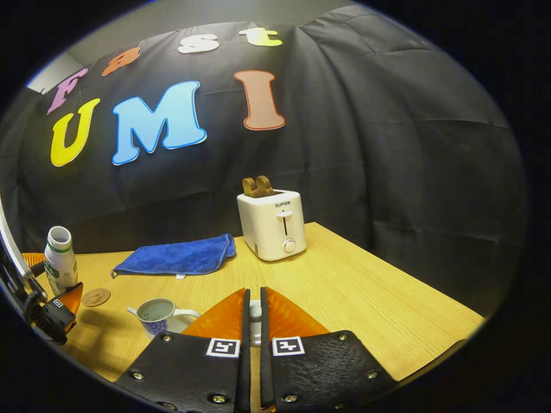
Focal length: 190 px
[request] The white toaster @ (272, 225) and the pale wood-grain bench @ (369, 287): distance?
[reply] 24.8 centimetres
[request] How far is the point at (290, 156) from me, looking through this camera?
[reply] 68.7 centimetres
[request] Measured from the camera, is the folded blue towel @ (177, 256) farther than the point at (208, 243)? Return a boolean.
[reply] false
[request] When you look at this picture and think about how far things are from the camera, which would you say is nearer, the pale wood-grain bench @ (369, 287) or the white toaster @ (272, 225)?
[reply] the pale wood-grain bench
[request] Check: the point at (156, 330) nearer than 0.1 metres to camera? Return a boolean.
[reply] false
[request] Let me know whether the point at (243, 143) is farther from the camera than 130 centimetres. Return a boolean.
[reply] false
